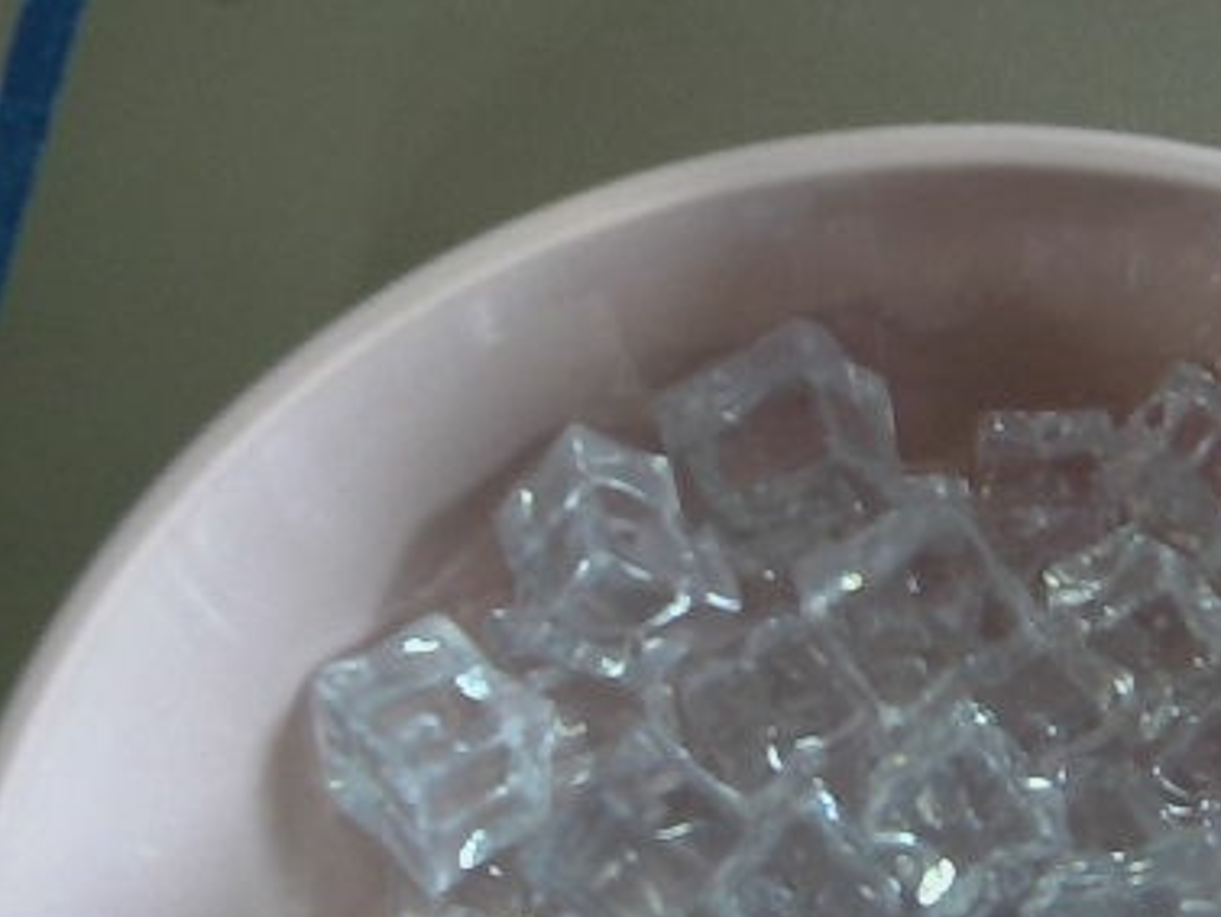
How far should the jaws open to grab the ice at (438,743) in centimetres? 3.1 cm
